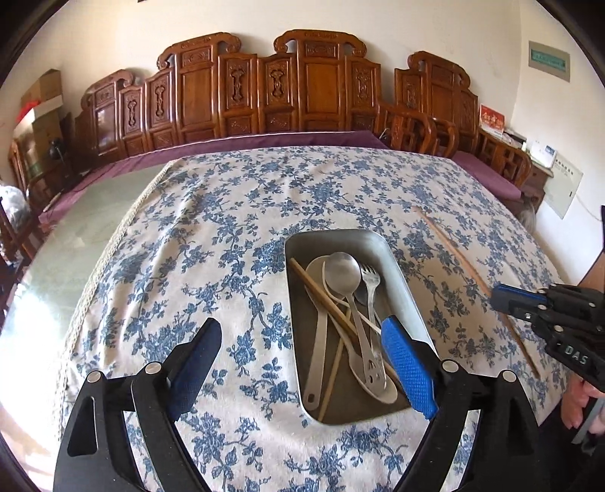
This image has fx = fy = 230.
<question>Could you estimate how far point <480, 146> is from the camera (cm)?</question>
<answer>113.9 cm</answer>
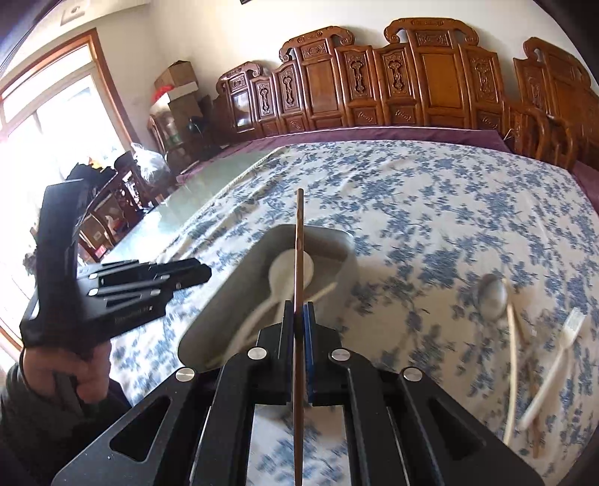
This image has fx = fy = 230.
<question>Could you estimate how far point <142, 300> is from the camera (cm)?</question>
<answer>11.8 cm</answer>
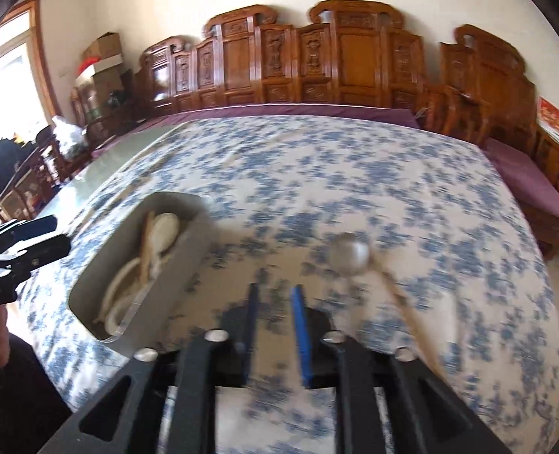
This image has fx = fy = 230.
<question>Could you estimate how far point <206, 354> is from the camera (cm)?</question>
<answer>6.4 cm</answer>
